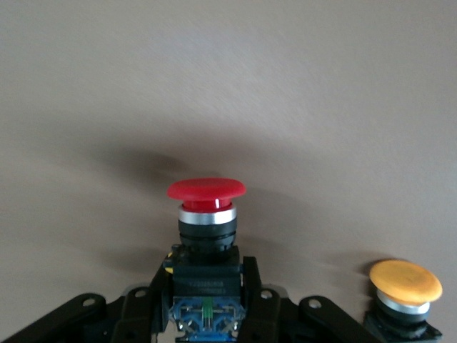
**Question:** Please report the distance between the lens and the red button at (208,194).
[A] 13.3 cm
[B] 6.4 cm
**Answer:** [A]

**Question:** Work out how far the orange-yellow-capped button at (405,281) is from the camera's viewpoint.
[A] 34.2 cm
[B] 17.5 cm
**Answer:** [B]

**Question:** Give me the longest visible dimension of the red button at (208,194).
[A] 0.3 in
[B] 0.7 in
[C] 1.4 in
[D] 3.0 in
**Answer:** [C]

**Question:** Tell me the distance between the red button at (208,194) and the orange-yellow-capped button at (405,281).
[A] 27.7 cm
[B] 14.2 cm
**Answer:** [B]

